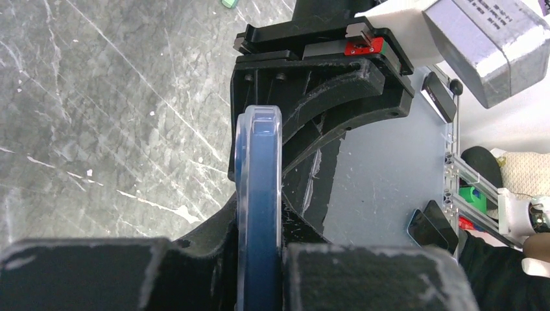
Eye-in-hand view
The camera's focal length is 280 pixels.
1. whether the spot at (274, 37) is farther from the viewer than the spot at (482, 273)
No.
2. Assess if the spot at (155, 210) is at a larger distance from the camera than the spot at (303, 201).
No.
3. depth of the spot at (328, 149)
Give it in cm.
55.8
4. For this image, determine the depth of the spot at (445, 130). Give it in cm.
84.1
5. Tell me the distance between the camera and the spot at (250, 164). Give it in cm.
7.4
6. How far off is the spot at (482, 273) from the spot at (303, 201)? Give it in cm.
67.1
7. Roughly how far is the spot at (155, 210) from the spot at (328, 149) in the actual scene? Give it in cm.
33.5
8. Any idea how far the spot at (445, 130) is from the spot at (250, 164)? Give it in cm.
93.3
